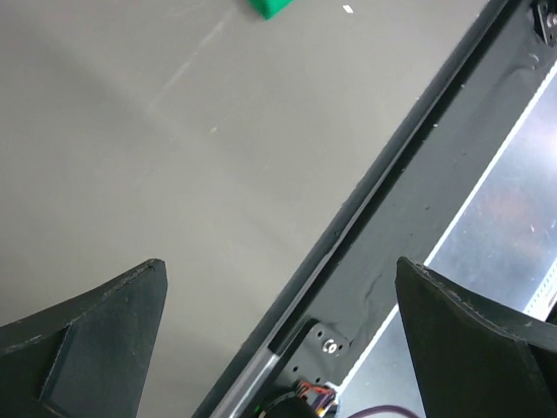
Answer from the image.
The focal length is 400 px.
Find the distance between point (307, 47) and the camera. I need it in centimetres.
29.3

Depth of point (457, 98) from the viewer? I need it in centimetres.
41.2

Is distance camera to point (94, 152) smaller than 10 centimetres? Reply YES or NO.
NO

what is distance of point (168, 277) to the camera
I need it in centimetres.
28.3

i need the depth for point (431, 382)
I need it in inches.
4.4

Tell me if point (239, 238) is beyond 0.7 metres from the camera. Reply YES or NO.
NO

